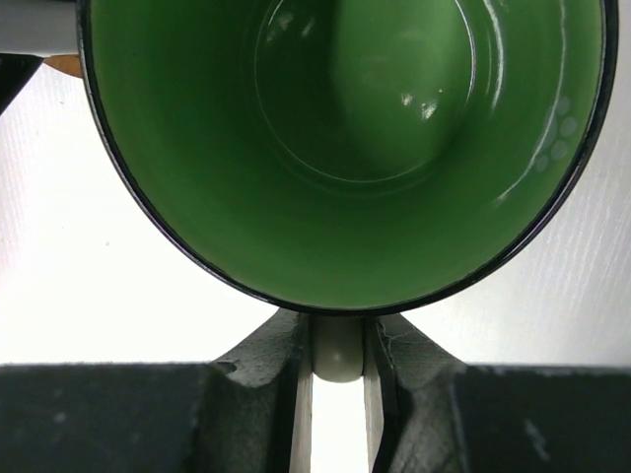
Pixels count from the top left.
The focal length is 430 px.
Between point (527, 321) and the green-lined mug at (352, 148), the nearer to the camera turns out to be the green-lined mug at (352, 148).
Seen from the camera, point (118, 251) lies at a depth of 25 cm.
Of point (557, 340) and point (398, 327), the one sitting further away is point (557, 340).
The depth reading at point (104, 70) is 9 cm.
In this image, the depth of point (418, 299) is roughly 10 cm.
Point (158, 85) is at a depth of 11 cm.
